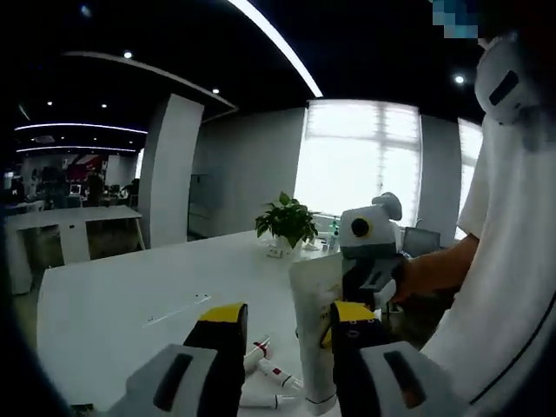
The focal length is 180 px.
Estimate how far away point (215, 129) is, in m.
3.13
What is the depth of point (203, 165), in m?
3.23
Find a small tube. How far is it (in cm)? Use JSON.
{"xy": [282, 378], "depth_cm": 26.9}
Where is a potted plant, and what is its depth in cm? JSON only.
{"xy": [288, 219], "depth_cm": 103.8}
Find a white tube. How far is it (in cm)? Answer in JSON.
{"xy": [259, 352], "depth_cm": 33.3}
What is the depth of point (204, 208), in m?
3.24
